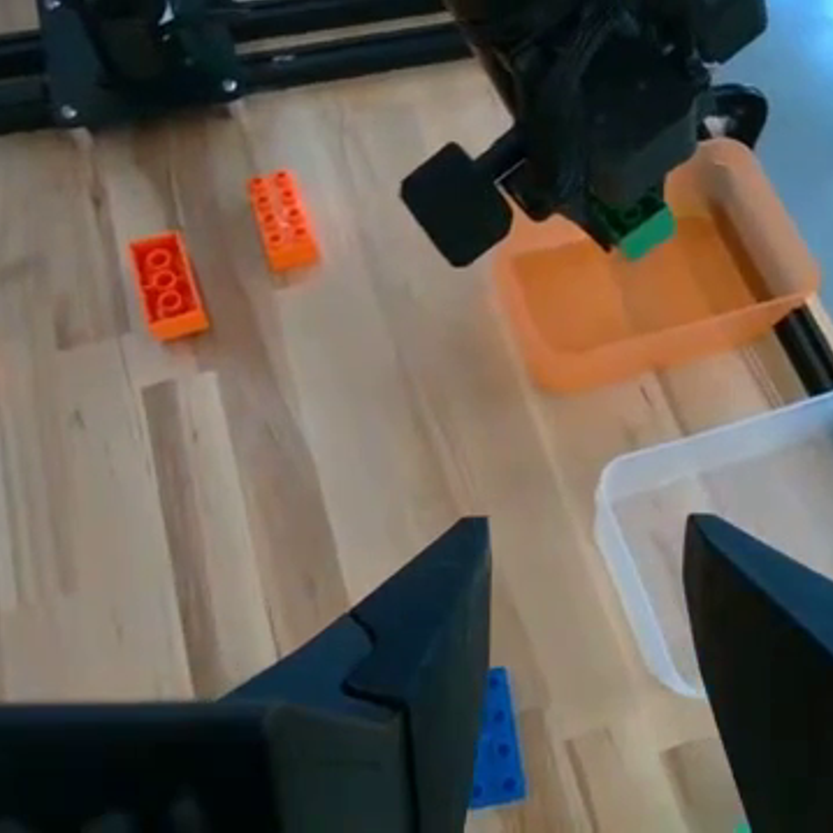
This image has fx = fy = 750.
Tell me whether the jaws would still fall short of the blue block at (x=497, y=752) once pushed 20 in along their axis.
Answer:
No.
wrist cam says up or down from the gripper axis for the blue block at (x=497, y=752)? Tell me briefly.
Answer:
Down, as the camera sees it.
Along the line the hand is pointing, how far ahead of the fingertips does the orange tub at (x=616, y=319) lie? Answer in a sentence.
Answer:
The orange tub is 15.8 in ahead.
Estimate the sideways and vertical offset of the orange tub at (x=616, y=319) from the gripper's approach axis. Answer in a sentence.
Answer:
Move the gripper 1.9 in right and 2.4 in down.
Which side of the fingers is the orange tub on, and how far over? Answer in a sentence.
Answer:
That's 1.9 in right.
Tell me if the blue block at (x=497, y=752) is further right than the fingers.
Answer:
No.
